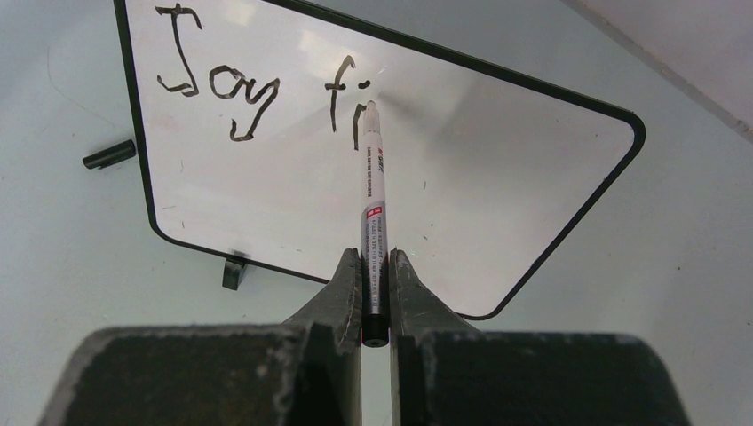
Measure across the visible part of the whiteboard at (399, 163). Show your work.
Physical span ≈ 30.7 cm
Endpoints: (130, 95), (586, 211)
Apparent span = √((586 − 130)² + (211 − 95)²) = 471 px
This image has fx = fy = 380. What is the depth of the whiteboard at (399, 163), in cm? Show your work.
Depth = focal length × physical span / apparent span = 380 × 30.7 / 471 = 24.8 cm
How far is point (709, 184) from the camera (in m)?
0.42
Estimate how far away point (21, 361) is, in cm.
30.6
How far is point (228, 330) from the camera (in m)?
0.04
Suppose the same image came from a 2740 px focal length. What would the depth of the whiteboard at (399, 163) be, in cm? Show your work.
Depth = focal length × physical span / apparent span = 2740 × 30.7 / 471 = 178.6 cm
